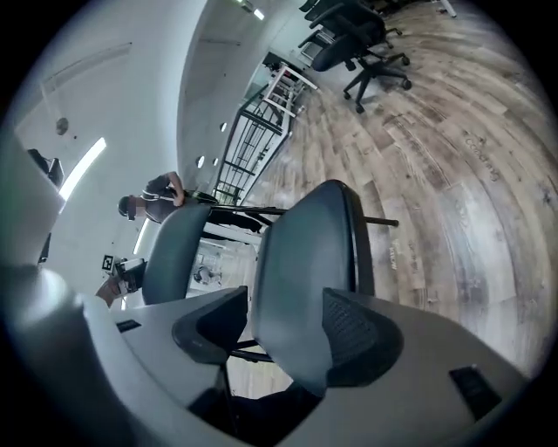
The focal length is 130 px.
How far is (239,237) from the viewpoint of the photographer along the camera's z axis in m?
0.851

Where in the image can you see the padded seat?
[301, 254]

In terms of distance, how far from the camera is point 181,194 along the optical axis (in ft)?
3.810

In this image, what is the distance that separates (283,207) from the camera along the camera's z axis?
4.696 ft

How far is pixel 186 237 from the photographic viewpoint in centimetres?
40.4

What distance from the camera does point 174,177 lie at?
1150 millimetres

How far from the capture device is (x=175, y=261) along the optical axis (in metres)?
0.364

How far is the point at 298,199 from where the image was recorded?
1187 millimetres
